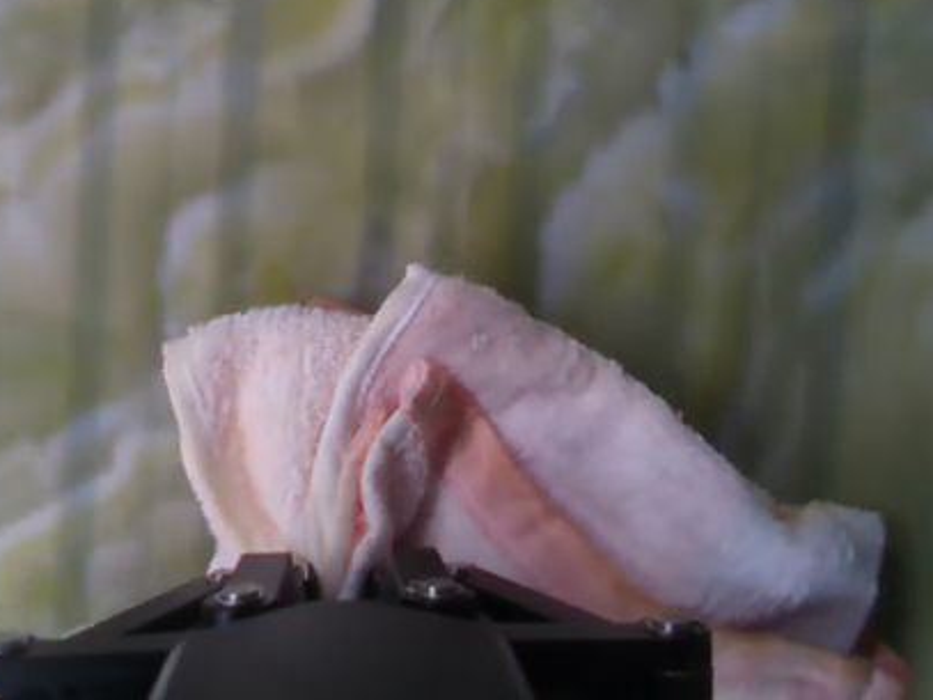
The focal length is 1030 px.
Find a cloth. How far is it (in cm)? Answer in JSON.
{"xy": [420, 425], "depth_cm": 19.0}
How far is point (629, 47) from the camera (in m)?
0.28
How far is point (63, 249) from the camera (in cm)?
29.4
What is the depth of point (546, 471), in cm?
20.0
